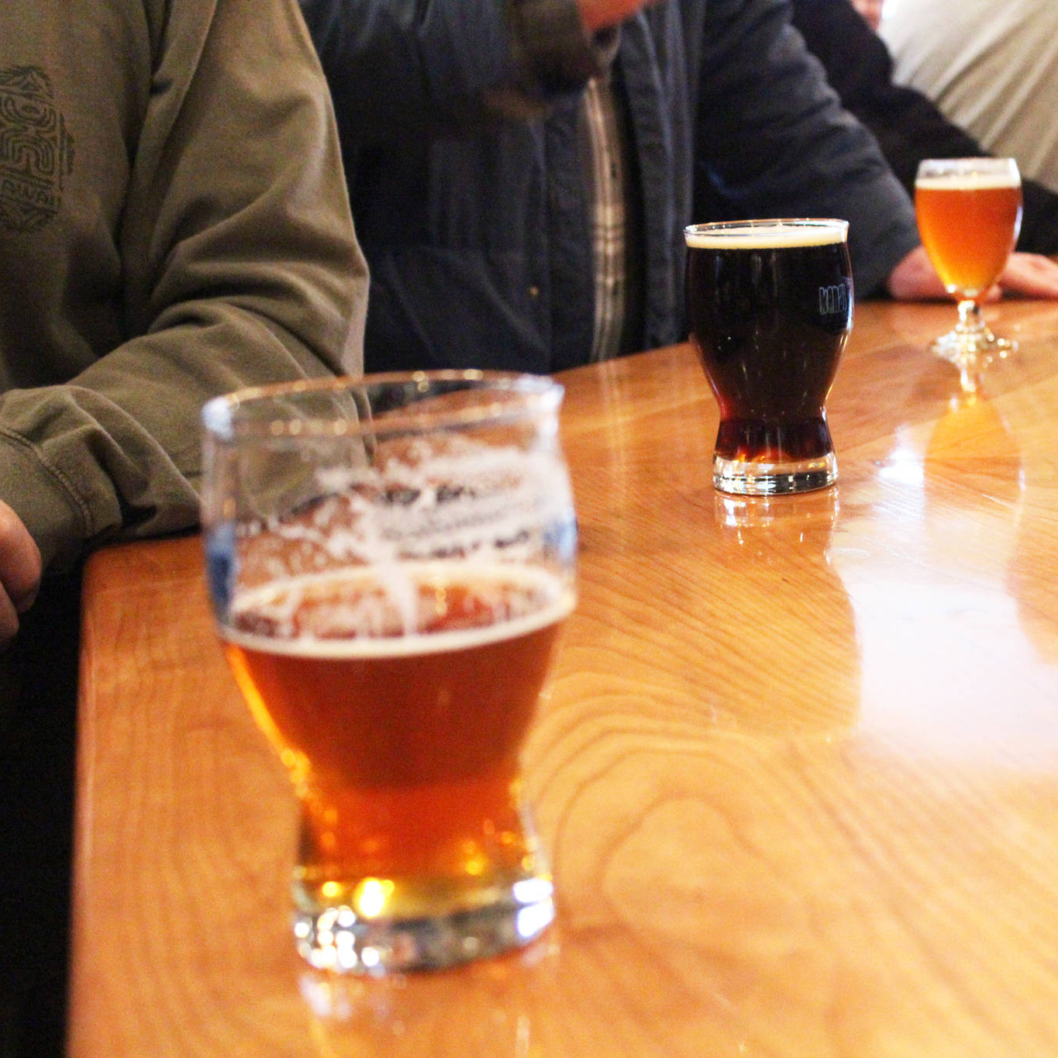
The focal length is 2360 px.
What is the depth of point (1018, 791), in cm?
64.5
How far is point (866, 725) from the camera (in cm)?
69.7
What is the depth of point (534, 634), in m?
0.565
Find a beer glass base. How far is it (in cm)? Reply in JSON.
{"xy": [423, 933], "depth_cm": 55.8}
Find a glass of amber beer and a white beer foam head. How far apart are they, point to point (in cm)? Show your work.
Glass of amber beer: pixel (398, 642), depth ≈ 54.7 cm
White beer foam head: pixel (382, 606), depth ≈ 55.2 cm
Difference across the image ≈ 0.9 cm
Depth difference = 55.2 - 54.7 = 0.5 cm
Total distance = √(difference across the image² + depth difference²) = √(0.9² + 0.5²) = 1.0 cm
